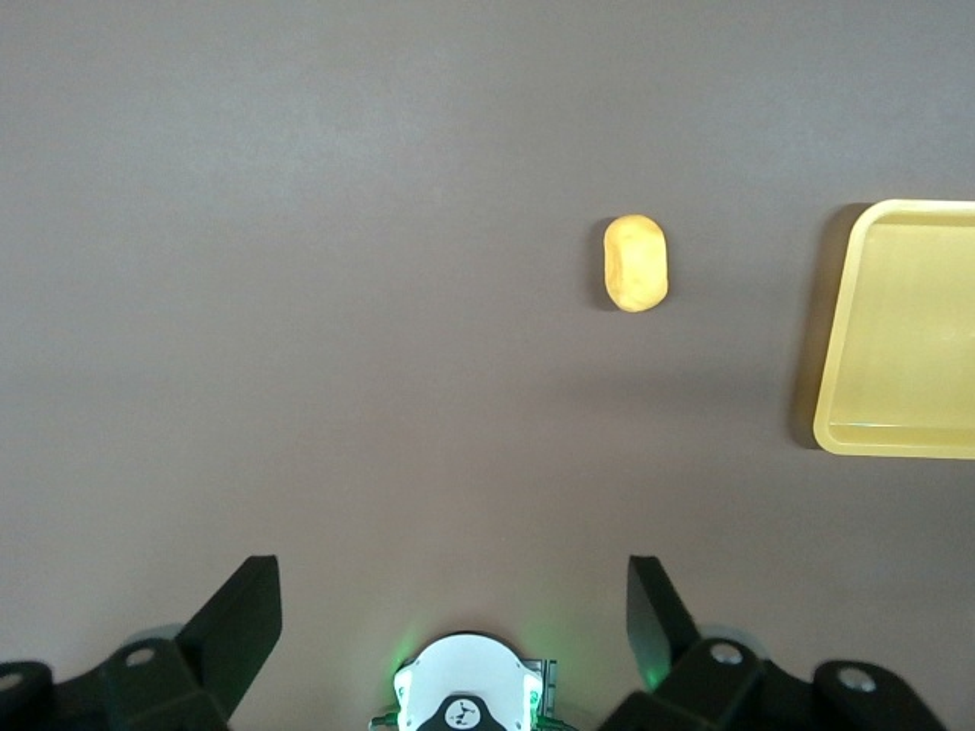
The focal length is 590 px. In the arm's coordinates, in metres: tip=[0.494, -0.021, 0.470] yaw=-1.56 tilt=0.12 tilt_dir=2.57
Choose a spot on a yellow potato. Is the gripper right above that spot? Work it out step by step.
Yellow potato: at (634, 242)
Spot straight below the gripper: (511, 348)
Offset right in the picture ≈ 0.114 m
Offset up in the picture ≈ 0.105 m
Picture right, in the arm's axes = (cos(yaw), sin(yaw)) = (cos(-1.56), sin(-1.56)) = (0.011, -1.000)
Picture up, in the arm's axes = (-sin(yaw), cos(yaw)) = (1.000, 0.011)
Move = offset right × picture right + offset up × picture up = 0.114 × (0.011, -1.000) + 0.105 × (1.000, 0.011) = (0.106, -0.113) m
Target = tip + move = (0.494, -0.021) + (0.106, -0.113) = (0.600, -0.134) m
Distance to move = √(0.106² + (-0.113)²) = 0.155 m
Lined up (within 0.02 m)? 0.155 ≥ 0.02, so no
